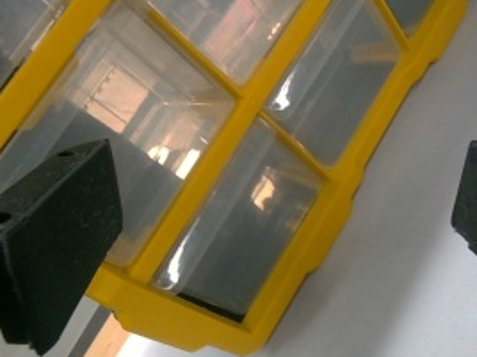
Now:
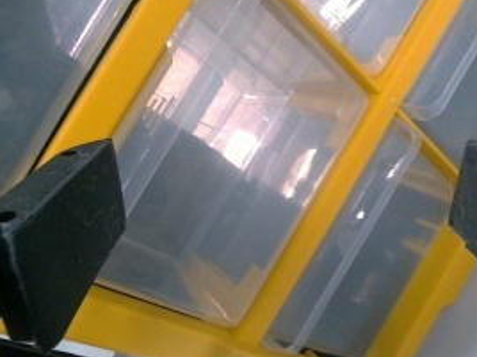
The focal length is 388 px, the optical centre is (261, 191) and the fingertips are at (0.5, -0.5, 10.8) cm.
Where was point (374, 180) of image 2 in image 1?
[241, 164]
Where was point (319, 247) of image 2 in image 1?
[196, 212]
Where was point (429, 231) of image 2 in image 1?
[299, 211]
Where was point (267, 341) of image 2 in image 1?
[155, 283]
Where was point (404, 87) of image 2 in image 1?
[263, 94]
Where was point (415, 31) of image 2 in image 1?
[272, 56]
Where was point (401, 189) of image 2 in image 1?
[267, 173]
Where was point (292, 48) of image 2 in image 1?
[180, 66]
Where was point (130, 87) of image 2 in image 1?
[45, 81]
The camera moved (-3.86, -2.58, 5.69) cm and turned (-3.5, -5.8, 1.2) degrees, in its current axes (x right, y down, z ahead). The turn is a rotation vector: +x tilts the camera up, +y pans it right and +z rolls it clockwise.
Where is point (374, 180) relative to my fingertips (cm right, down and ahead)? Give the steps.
Same point in image 1: (241, 164)
Lens distortion: small
Without the rotation = (241, 164) rotated by (3.5, 5.8, -1.2) degrees = (280, 140)
Shift in x = 280 - 374 = -94 px
Pixels from centre = 280 - 261 = 19 px
Depth = (focal length * move right - pixels from centre * move ahead) / shift = (388 * (-3.86) - 19 * 5.69) / (-94) = (-1497.68 - 108.11) / (-94) = -1605.79 / (-94) = 17.1 cm
Right of the camera = (x - centre x) * depth / focal length = (374 - 261) * 17.1 / 388 = 5.0 cm
Down from the camera = (y - centre y) * depth / focal length = (180 - 191) * 17.1 / 388 = -0.5 cm
From the fingertips = (right, down, depth) - fingertips = (5.0, -0.5, 17.1) - (0.5, -0.5, 10.8) = (4.5, 0.0, 6.3) cm
Between the fingers? no
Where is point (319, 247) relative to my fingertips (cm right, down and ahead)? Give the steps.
Same point in image 1: (196, 212)
Lens distortion: small
Without the rotation = (196, 212) rotated by (3.5, 5.8, -1.2) degrees = (236, 189)
Shift in x = 236 - 319 = -83 px
Pixels from centre = 236 - 261 = -25 px
Depth = (focal length * move right - pixels from centre * move ahead) / shift = (388 * (-3.86) - (-25) * 5.69) / (-83) = (-1497.68 - (-142.25)) / (-83) = -1355.43 / (-83) = 16.3 cm
Right of the camera = (x - centre x) * depth / focal length = (319 - 261) * 16.3 / 388 = 2.4 cm
Down from the camera = (y - centre y) * depth / focal length = (247 - 191) * 16.3 / 388 = 2.4 cm
From the fingertips = (right, down, depth) - fingertips = (2.4, 2.4, 16.3) - (0.5, -0.5, 10.8) = (1.9, 2.9, 5.5) cm
Between the fingers? no
